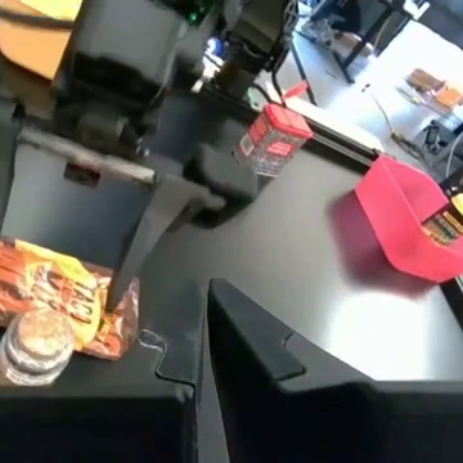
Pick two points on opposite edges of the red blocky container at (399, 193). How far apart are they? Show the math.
True span: about 19.7 cm
Edges: (373, 164), (451, 277)
Span in the image = sqrt((451 - 373)^2 + (277 - 164)^2) = 137 px
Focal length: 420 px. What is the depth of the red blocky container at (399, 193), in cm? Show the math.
Distance from the camera = focal length * true span / span in the image = 420 * 19.7 / 137 = 60.4 cm
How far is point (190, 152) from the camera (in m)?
0.534
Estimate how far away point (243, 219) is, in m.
0.496
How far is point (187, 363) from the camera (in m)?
0.064
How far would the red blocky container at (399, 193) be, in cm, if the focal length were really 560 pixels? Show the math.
Distance from the camera = focal length * true span / span in the image = 560 * 19.7 / 137 = 80.5 cm
